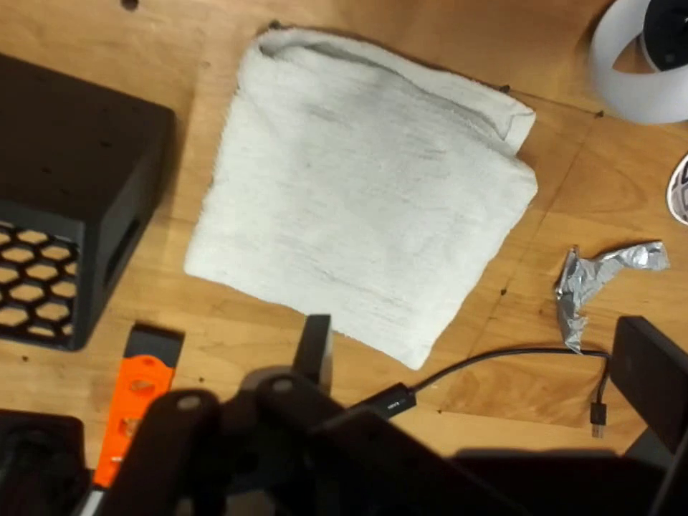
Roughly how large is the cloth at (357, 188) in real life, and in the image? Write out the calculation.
Real size ≈ 20.1 cm
Opposite edges: (224, 132), (498, 248)
Apparent size = √((498 − 224)² + (248 − 132)²) = 298 px
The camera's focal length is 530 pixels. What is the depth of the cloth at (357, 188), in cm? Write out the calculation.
Distance from the camera = focal length × real size / apparent size = 530 × 20.1 / 298 = 35.7 cm
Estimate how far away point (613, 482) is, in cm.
8.9
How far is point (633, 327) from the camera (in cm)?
14.8
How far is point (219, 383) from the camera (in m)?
0.465
